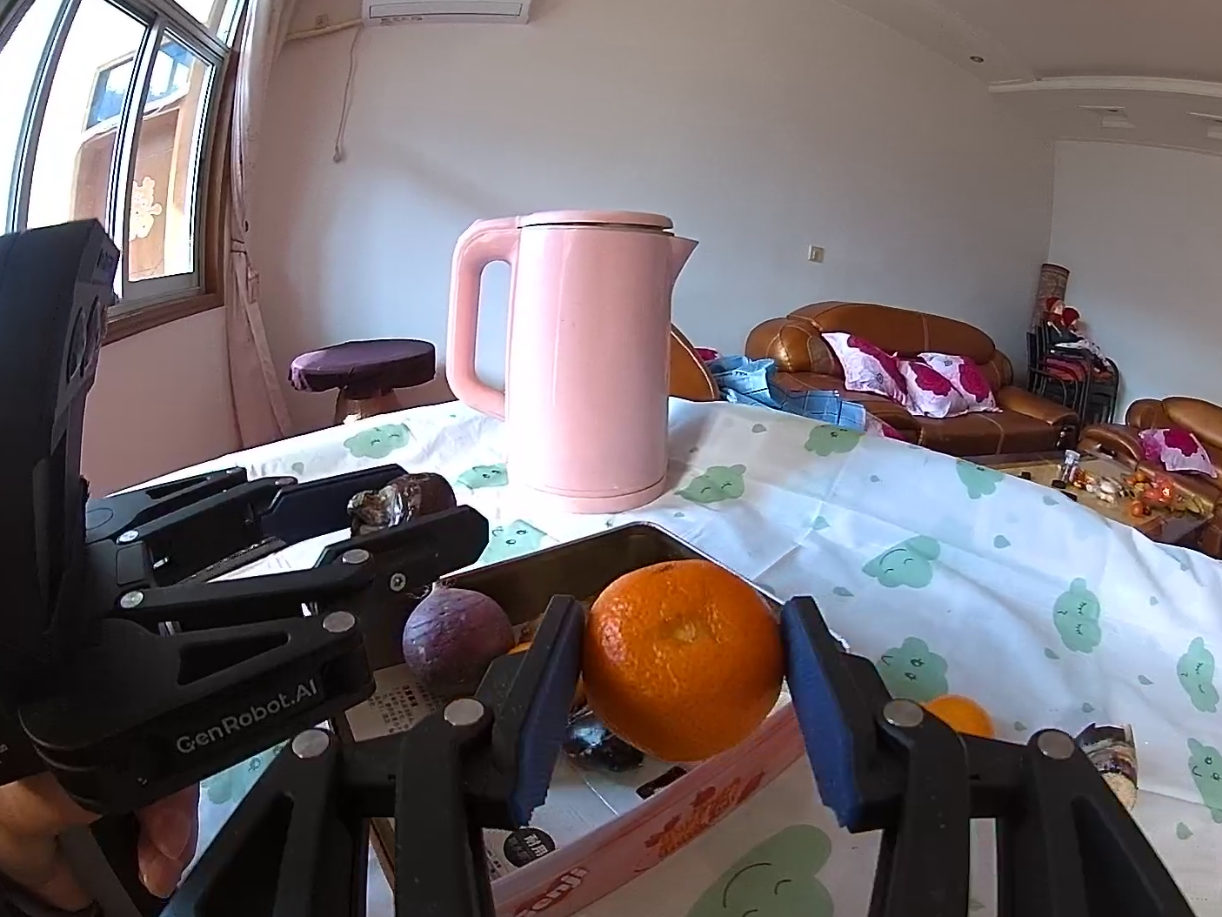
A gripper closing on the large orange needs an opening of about 4 cm.
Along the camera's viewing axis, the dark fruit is 20 cm out.
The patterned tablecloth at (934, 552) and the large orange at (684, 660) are 33 cm apart.
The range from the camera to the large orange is 10 cm.
